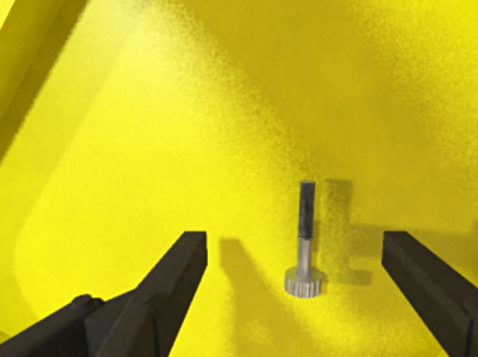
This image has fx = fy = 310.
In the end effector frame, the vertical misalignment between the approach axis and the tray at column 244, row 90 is 6.9cm up.
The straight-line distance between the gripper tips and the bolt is 2.7cm.
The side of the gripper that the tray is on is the left.
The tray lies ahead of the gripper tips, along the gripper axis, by 3.1cm.
